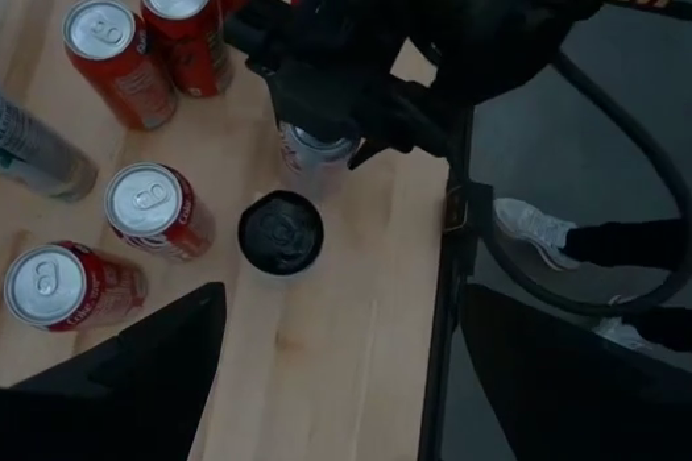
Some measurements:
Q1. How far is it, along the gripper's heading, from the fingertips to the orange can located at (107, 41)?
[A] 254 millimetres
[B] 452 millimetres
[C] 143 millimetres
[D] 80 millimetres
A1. [A] 254 millimetres

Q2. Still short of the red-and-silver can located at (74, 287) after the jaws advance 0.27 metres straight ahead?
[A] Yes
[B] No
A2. [B] No

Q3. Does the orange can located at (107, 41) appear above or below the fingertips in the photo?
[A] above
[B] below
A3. [A] above

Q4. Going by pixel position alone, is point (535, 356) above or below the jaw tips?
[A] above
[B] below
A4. [B] below

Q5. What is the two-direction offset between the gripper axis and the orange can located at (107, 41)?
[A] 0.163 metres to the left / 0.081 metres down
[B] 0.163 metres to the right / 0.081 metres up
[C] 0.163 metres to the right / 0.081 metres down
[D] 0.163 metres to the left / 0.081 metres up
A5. [D] 0.163 metres to the left / 0.081 metres up

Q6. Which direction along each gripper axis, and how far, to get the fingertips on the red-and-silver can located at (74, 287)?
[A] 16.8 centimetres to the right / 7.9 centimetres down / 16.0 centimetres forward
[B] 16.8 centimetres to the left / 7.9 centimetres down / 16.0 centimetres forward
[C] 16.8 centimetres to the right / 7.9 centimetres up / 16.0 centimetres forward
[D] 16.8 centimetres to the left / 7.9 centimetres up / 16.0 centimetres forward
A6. [B] 16.8 centimetres to the left / 7.9 centimetres down / 16.0 centimetres forward

